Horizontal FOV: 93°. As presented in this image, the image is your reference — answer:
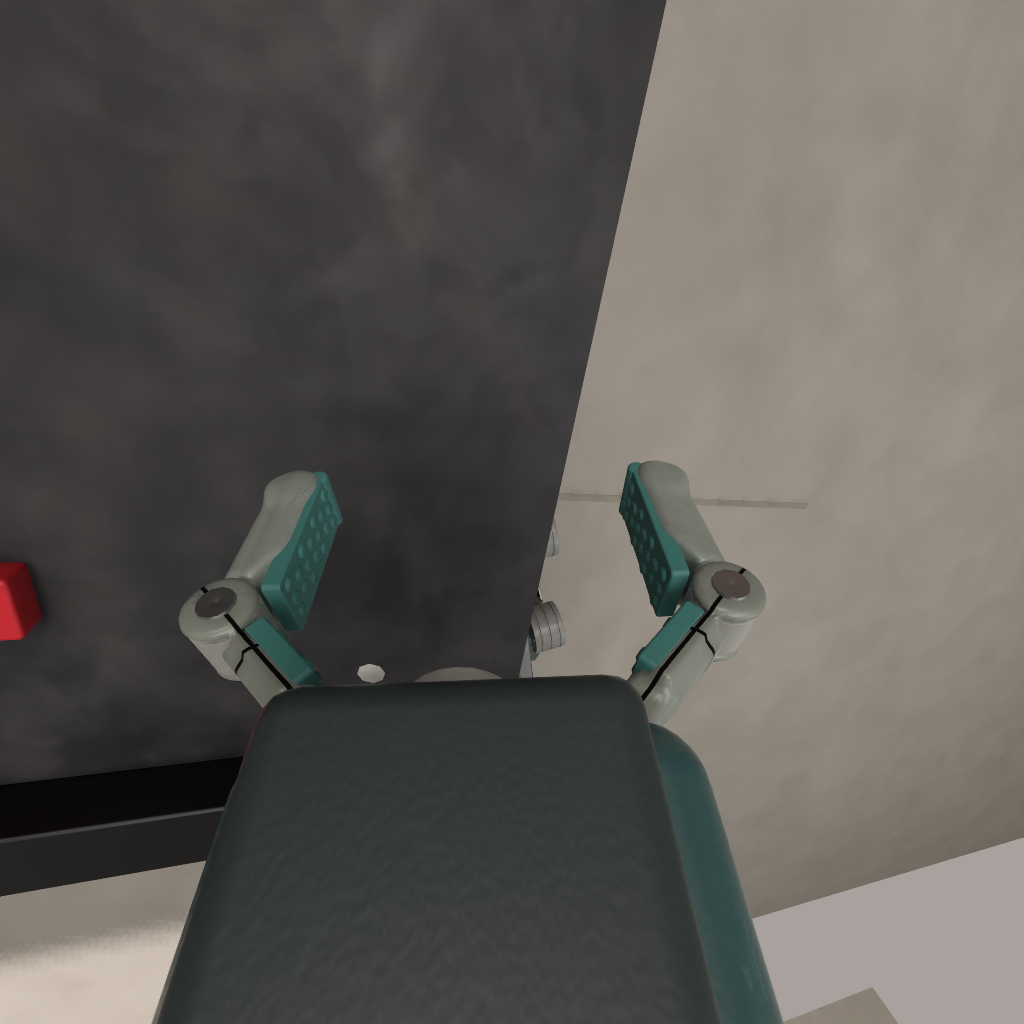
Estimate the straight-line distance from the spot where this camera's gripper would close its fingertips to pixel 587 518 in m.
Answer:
1.208

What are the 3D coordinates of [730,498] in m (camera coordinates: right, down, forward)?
(0.638, -0.039, 1.417)

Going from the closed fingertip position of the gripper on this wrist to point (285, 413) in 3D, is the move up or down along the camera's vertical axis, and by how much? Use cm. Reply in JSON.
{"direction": "up", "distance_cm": 3.3}

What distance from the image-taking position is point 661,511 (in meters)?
0.102

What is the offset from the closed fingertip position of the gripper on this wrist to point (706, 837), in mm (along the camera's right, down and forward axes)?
(28, 40, -70)

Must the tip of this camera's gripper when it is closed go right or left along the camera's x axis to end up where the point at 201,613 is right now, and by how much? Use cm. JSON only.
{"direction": "left", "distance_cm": 4.5}

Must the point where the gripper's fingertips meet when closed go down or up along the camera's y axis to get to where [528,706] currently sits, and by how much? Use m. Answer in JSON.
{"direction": "down", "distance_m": 0.021}

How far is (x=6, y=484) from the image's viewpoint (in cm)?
17.8

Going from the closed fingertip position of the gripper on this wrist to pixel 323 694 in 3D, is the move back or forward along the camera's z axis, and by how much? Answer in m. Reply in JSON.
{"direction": "back", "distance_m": 0.081}

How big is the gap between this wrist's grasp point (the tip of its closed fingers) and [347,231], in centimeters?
11.9

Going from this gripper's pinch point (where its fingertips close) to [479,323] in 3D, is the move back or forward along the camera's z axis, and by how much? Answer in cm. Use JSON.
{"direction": "forward", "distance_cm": 7.8}

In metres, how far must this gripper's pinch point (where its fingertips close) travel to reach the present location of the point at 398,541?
0.123

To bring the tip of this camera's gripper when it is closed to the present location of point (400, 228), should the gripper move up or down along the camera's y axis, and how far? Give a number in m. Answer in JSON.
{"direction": "up", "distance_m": 0.097}

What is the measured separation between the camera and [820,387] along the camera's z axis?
1327mm

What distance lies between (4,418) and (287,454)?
90 mm

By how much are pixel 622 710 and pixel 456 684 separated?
0.013 meters

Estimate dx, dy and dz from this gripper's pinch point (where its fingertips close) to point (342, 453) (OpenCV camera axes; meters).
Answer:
(-0.064, -0.019, 0.087)

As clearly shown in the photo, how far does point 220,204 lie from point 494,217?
0.304 feet

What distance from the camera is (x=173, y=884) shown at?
149.7cm

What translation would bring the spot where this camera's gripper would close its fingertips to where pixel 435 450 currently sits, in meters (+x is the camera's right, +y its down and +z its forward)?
(-0.026, -0.022, 0.097)
